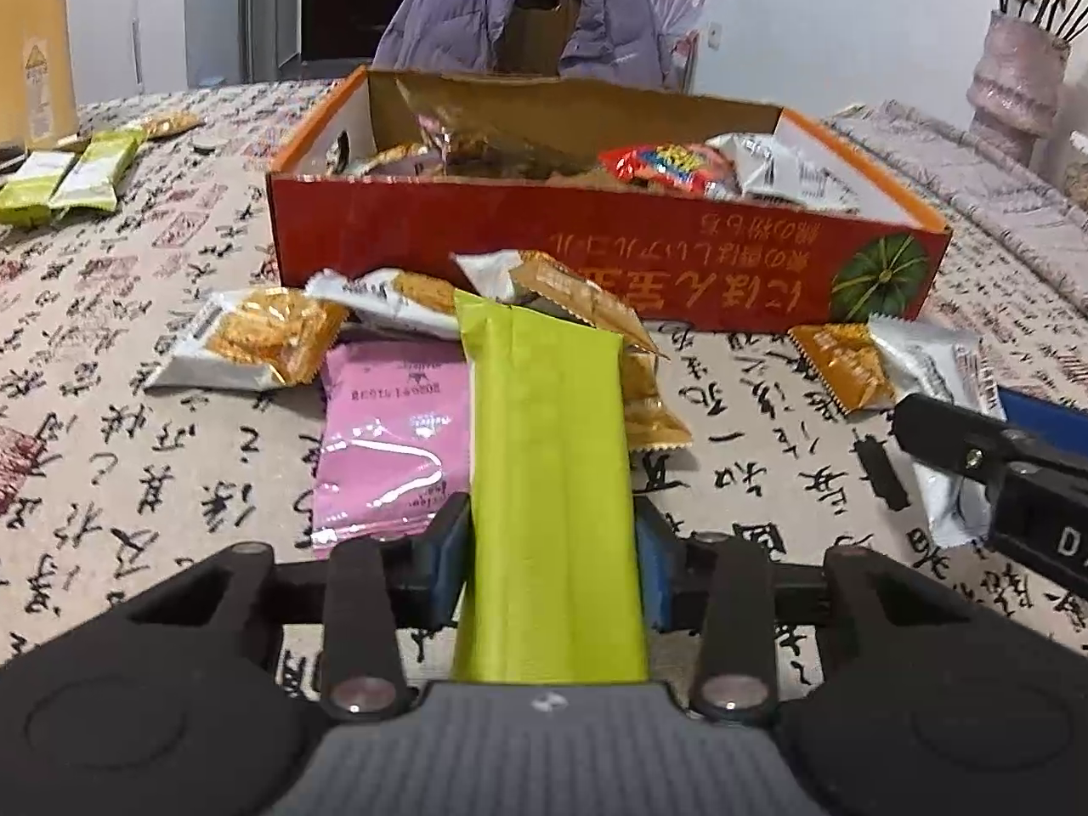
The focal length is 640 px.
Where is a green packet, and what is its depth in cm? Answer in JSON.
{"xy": [548, 467], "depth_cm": 13.9}
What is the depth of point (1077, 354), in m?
0.340
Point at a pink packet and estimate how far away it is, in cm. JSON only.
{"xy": [395, 441], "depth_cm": 19.5}
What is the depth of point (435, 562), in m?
0.101
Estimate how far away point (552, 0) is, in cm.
115.7
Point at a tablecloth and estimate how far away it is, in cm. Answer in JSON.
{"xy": [47, 399], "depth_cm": 20.9}
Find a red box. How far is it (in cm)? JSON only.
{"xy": [574, 246], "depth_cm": 26.3}
